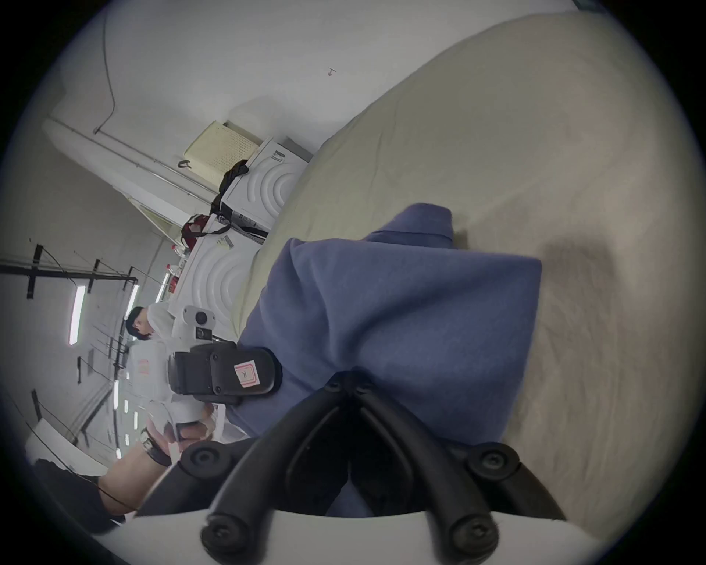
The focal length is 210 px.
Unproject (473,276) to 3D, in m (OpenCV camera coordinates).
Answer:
(0.054, -0.003, 0.084)

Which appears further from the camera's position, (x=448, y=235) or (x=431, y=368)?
(x=448, y=235)

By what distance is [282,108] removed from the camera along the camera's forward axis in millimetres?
959

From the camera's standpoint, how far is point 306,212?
0.497 metres

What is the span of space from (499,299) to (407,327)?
0.045m

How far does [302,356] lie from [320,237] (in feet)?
0.768

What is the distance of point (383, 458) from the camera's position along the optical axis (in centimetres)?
6.3

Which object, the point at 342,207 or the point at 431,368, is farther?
the point at 342,207

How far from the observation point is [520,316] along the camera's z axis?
0.072 meters

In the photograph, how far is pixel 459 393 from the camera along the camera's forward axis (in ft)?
0.247

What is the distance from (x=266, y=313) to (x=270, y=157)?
1.337m

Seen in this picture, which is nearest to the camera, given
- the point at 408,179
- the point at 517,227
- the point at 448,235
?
the point at 517,227

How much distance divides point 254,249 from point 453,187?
3.669 ft

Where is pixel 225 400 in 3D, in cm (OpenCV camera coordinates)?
(-10.3, 9.4, 13.1)

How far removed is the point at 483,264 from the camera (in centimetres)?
8.2

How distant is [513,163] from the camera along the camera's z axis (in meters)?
0.101

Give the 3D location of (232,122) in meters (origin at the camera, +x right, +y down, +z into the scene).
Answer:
(-0.919, -1.222, 1.105)

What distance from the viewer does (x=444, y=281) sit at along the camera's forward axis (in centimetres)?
8.8

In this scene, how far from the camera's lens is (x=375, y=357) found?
99 mm

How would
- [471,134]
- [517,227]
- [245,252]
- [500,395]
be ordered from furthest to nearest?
[245,252]
[471,134]
[517,227]
[500,395]

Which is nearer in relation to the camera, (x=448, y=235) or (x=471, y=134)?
(x=448, y=235)

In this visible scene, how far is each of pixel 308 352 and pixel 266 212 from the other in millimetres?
1171

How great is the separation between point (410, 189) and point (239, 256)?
1065mm
